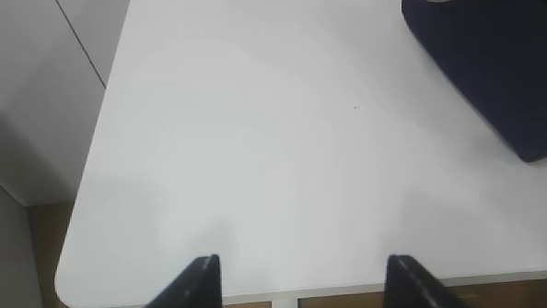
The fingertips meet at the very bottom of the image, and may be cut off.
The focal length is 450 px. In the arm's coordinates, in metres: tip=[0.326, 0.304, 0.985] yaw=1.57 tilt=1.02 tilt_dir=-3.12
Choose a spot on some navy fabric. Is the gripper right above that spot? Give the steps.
Navy fabric: pixel (514, 54)
Spot straight below the gripper: below the image
Offset right in the image ≈ 0.155 m
Offset up in the image ≈ 0.230 m
Image right, in the arm's axes = (cos(yaw), sin(yaw)) = (cos(1.57), sin(1.57)) = (0.001, 1.000)
Image up, in the arm's axes = (-sin(yaw), cos(yaw)) = (-1.000, 0.001)
Move = offset right × image right + offset up × image up = 0.155 × (0.001, 1.000) + 0.230 × (-1.000, 0.001) = (-0.230, 0.155) m
New position = tip + move = (0.326, 0.304) + (-0.230, 0.155) = (0.096, 0.459) m
Distance to move = √((-0.230)² + 0.155²) = 0.277 m
Lined up (within 0.02 m)? 0.277 ≥ 0.02, so no
